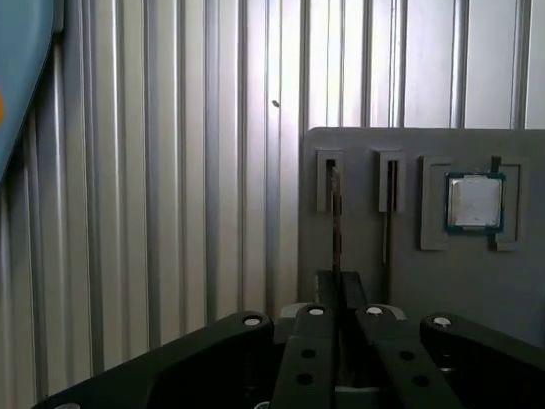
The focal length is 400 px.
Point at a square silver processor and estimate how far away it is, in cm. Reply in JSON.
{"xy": [474, 196], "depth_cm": 23.8}
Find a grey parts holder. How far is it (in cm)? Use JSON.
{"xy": [497, 280], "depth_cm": 25.3}
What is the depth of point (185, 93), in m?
0.254
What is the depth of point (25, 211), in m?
0.261
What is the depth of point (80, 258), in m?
0.262
